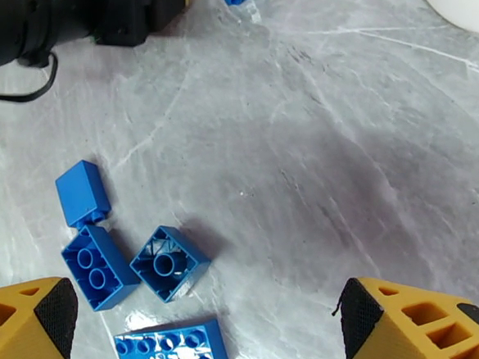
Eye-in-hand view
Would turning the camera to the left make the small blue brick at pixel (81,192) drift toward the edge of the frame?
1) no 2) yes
1
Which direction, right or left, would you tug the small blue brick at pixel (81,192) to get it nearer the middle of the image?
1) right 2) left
1
